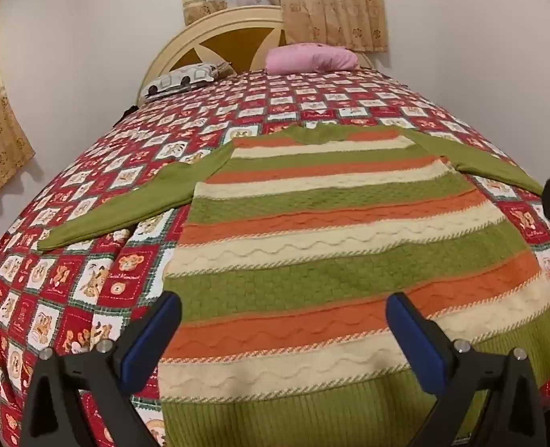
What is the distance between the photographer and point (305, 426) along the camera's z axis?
0.414 feet

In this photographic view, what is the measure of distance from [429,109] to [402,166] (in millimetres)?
440

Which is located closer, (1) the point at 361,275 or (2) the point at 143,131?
(1) the point at 361,275

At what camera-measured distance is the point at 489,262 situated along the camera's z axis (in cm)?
18.2

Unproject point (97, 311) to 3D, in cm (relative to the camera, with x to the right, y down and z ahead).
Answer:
(-21.0, 10.3, 21.8)

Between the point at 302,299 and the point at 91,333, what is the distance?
0.24 meters

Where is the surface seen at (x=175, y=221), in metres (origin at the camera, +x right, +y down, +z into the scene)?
(-0.138, -0.003, 0.320)

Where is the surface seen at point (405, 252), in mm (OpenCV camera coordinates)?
(125, 28, 210)

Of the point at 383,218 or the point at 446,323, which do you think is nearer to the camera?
the point at 446,323

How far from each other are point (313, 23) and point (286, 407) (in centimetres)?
194.0

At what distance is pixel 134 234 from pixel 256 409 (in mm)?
286

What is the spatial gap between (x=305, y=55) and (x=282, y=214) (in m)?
1.25

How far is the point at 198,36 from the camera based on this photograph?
1.36m

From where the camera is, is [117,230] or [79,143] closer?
[117,230]

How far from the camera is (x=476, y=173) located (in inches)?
12.14

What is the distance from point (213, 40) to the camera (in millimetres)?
1387

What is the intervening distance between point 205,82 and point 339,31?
101.3 centimetres

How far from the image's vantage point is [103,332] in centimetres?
19.9

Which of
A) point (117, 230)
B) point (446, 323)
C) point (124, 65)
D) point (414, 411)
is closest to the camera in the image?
point (414, 411)

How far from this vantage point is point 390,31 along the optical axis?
1.31 m

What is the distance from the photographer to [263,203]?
0.31m

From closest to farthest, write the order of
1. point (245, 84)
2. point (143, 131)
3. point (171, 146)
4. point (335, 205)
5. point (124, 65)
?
1. point (335, 205)
2. point (171, 146)
3. point (143, 131)
4. point (245, 84)
5. point (124, 65)

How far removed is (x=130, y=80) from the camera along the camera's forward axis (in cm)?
154.3
